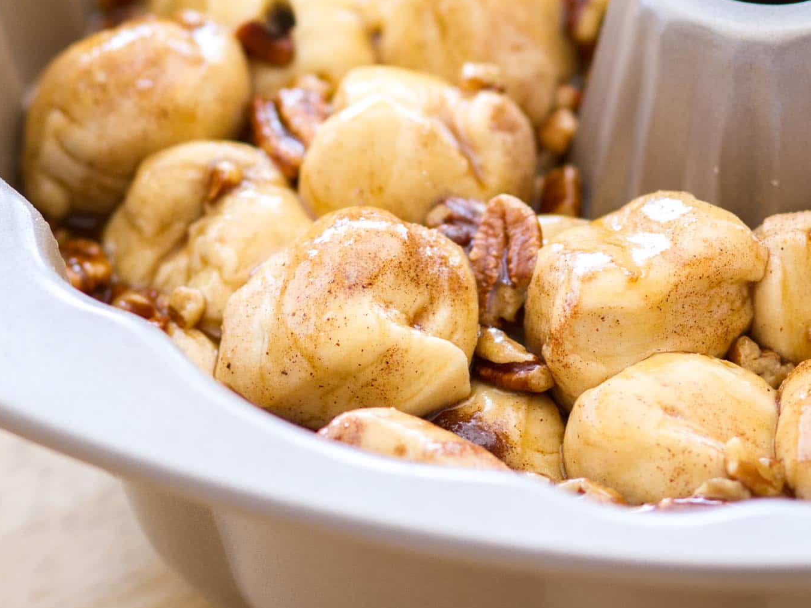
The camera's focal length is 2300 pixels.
In this image, the depth of the spot at pixel column 379, row 296 is roughly 301 mm.
In this image, the depth of the chopped pecan at column 503, row 258 is roughly 321 mm.
The z-distance from the camera to the spot at pixel column 62, row 382 is 283 mm.
Along the camera's viewing axis, the spot at pixel column 47, row 414 is 279 mm out.
The straight-line distance between the spot at pixel column 62, row 382 and the chopped pecan at column 503, row 258 is 70 mm.
